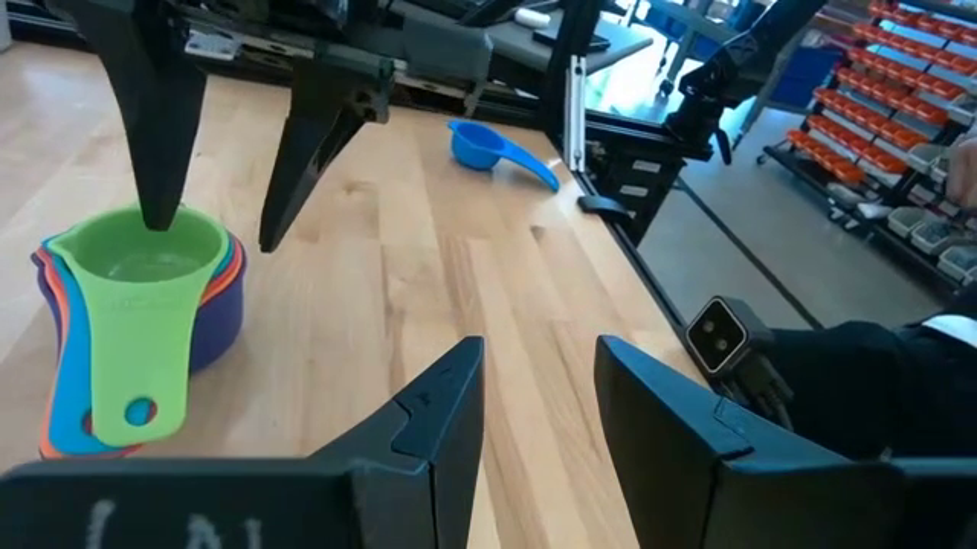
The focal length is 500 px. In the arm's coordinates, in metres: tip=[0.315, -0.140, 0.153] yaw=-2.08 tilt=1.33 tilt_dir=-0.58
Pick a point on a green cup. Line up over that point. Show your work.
Green cup: at (141, 269)
Going straight down, the gripper lands: below the image
Gap right in the image ≈ -0.170 m
Gap up in the image ≈ 0.132 m
Image right, in the arm's axes = (cos(yaw), sin(yaw)) = (cos(-2.08), sin(-2.08)) = (-0.487, -0.873)
Image up, in the arm's axes = (-sin(yaw), cos(yaw)) = (0.873, -0.487)
Move = gap right × image right + gap up × image up = -0.170 × (-0.487, -0.873) + 0.132 × (0.873, -0.487) = (0.198, 0.084) m
New position = tip + move = (0.315, -0.140) + (0.198, 0.084) = (0.513, -0.056) m
Distance to move = √(0.198² + 0.084²) = 0.215 m
Lined up before moving (within 0.02 m)? 0.215 ≥ 0.02, so no
